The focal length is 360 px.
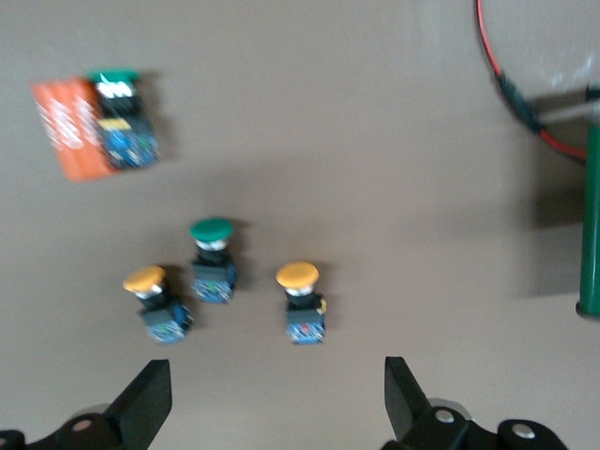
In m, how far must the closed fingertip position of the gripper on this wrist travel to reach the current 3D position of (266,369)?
0.272

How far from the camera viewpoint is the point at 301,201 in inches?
13.41

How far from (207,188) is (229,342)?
17.7cm

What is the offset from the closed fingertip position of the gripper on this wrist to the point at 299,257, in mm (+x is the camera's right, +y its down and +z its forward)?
(7, -34, 198)

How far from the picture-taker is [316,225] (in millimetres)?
348

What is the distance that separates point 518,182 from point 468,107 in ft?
0.267

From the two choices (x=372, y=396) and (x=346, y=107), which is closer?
(x=346, y=107)

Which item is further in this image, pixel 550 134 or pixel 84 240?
pixel 84 240

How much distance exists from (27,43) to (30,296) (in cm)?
26.4

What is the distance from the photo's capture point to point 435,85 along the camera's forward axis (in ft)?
0.968

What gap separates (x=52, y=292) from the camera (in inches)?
15.82

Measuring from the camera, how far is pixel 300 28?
11.38 inches

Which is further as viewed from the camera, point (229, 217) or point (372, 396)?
point (372, 396)

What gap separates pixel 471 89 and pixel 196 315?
0.345m

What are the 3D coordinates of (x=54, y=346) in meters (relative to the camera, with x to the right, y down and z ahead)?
(-0.296, 0.140, 0.429)

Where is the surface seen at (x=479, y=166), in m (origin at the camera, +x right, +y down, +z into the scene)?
(0.154, -0.055, 0.314)

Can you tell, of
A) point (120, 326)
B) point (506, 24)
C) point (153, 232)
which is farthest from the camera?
point (120, 326)

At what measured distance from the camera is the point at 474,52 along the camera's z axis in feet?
0.931

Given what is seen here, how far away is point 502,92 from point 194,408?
18.56 inches

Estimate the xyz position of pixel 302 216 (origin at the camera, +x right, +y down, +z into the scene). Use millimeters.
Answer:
(-1, -12, 346)

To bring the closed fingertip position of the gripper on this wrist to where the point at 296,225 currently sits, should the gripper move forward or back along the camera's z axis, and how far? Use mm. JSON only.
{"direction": "forward", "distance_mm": 186}

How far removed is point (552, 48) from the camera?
10.95 inches

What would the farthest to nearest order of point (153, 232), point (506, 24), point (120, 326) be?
point (120, 326) > point (153, 232) > point (506, 24)

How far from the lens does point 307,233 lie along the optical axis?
0.352m

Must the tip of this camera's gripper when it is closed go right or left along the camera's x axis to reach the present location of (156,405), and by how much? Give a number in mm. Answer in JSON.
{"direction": "left", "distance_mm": 45}

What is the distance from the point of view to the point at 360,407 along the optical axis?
1.389ft

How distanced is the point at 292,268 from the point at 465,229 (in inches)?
6.57
